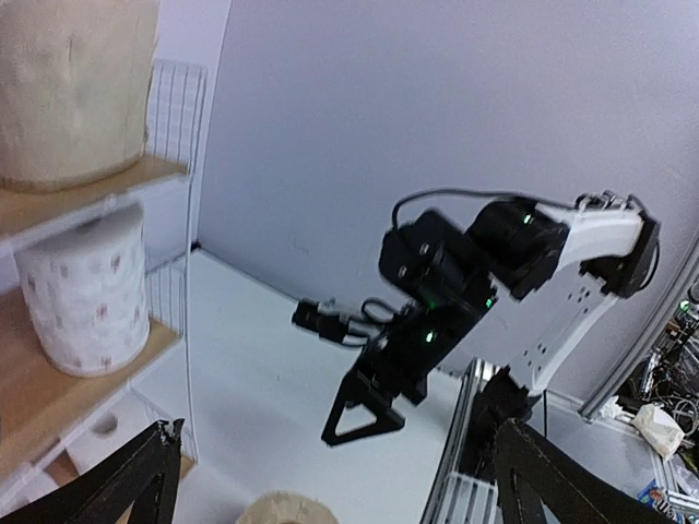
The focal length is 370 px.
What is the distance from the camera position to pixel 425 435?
22.66 inches

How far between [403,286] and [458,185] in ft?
1.437

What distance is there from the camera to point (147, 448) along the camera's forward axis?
76 mm

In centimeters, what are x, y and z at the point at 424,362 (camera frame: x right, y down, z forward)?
(7.6, 9.5, 31.5)

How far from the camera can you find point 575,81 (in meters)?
0.496

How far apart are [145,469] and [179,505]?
0.432 m

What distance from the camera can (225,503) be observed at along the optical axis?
39.6 centimetres

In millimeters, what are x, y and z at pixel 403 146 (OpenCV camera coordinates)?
(119, -200, 659)

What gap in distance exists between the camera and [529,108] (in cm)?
54.6

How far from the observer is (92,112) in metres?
0.163

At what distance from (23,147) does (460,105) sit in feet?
2.044

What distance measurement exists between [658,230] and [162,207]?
0.915 meters

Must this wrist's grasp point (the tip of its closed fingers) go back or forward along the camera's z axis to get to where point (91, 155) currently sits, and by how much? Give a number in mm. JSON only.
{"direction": "forward", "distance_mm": 81}

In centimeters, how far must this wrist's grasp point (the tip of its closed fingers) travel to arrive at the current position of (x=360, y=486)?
47.1

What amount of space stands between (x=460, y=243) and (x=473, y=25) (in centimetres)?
48.8

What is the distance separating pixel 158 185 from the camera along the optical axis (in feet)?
0.719

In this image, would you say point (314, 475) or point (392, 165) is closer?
point (314, 475)

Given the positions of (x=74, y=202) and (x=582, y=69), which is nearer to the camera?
(x=74, y=202)

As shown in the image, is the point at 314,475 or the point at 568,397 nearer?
the point at 314,475

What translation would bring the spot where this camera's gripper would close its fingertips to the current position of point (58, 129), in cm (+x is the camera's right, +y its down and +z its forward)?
(-14.8, -12.0, 5.7)

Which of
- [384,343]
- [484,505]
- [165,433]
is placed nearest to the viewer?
[165,433]

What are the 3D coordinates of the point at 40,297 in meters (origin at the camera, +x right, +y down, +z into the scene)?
(-0.209, 0.029, 0.202)

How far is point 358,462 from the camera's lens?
1.660ft

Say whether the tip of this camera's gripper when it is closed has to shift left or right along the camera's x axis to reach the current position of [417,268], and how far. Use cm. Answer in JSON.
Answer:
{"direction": "right", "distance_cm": 5.8}

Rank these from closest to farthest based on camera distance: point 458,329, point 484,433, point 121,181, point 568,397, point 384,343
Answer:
point 121,181, point 458,329, point 384,343, point 484,433, point 568,397

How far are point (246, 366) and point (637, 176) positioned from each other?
0.778 metres

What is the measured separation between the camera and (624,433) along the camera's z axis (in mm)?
617
